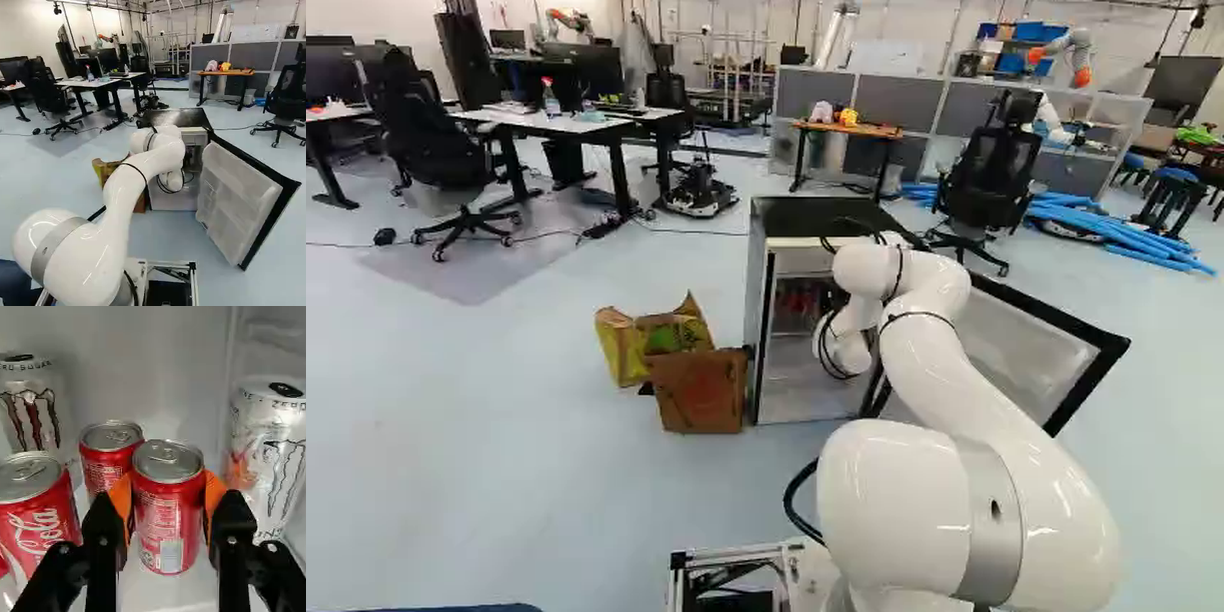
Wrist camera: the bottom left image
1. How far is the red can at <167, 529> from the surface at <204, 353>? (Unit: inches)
It's about 9.3 inches.
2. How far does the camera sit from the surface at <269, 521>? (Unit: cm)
Close to 19.0 centimeters.
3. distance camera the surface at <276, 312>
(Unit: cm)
About 21.5 centimeters.
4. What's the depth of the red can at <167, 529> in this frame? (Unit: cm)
About 18.4 centimeters.
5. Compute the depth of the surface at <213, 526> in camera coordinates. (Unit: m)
I'd estimate 0.136 meters.
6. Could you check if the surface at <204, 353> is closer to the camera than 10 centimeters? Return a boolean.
false
